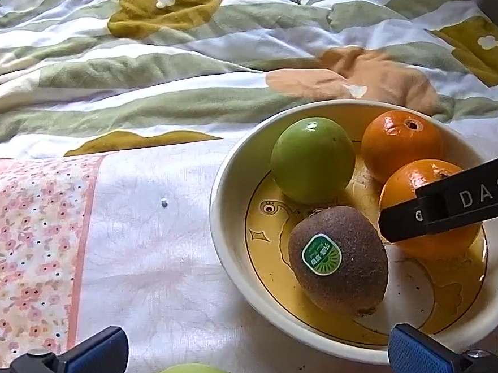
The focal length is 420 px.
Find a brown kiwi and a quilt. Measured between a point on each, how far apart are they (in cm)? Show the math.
Brown kiwi: pixel (338, 258), depth ≈ 20.9 cm
Quilt: pixel (95, 57), depth ≈ 71.7 cm
Gap in the image plane ≈ 49.7 cm
Depth gap = 71.7 - 20.9 = 50.8 cm
Straight-line distance = √(gap in the image plane² + depth gap²) = √(49.7² + 50.8²) = 71.1 cm
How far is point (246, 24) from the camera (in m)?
0.721
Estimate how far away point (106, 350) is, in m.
0.125
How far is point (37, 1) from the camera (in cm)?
90.6
